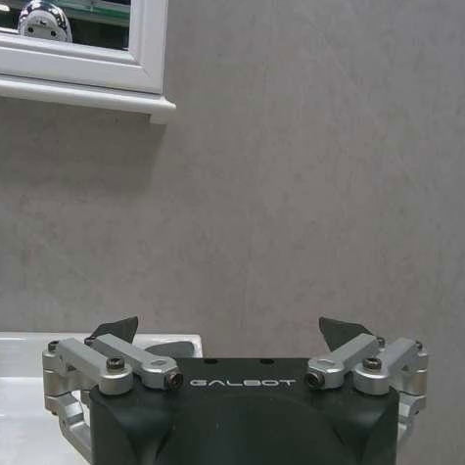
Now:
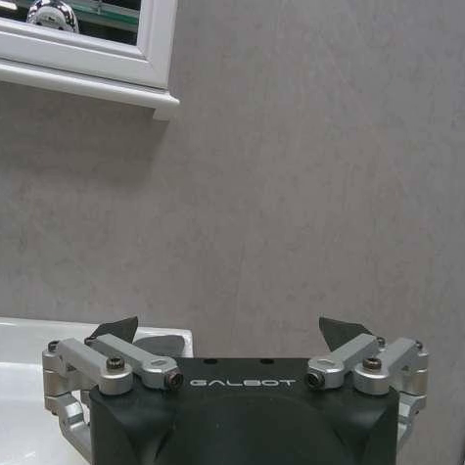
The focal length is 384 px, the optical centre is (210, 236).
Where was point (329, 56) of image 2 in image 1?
[327, 48]
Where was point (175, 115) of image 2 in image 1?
[172, 118]
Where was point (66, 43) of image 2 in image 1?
[58, 53]
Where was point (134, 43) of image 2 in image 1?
[126, 47]
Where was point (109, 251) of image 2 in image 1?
[113, 259]
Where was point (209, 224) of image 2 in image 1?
[213, 227]
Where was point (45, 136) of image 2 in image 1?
[42, 148]
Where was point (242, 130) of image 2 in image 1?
[241, 130]
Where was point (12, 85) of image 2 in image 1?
[5, 98]
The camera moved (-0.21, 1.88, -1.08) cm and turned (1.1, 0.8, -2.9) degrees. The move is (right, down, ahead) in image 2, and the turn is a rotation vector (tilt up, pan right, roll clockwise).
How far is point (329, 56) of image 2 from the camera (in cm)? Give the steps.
Match in image 1: (327, 48)
Lens distortion: small
With the camera's turn undone = (327, 48) rotated by (-1.1, -0.8, 2.9) degrees = (329, 64)
Shift in y = 64 - 56 = 8 px, too small to triangulate
Estimated depth ~ 68.3 cm
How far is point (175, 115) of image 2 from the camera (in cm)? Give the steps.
Match in image 1: (172, 118)
Lens distortion: small
With the camera's turn undone = (172, 118) rotated by (-1.1, -0.8, 2.9) degrees = (173, 124)
Shift in y = 124 - 115 = 9 px, too small to triangulate
Estimated depth ~ 64.6 cm
